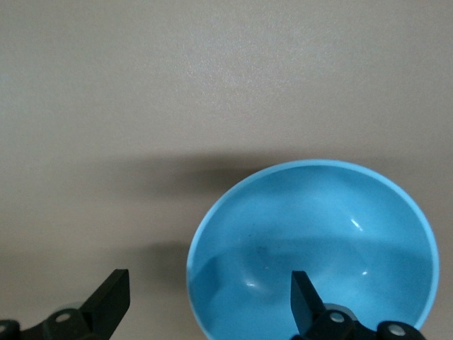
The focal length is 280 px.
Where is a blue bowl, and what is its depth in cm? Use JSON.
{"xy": [311, 241], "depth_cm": 19.1}
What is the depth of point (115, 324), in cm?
13.3
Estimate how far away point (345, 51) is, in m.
0.17
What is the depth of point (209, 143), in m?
0.19
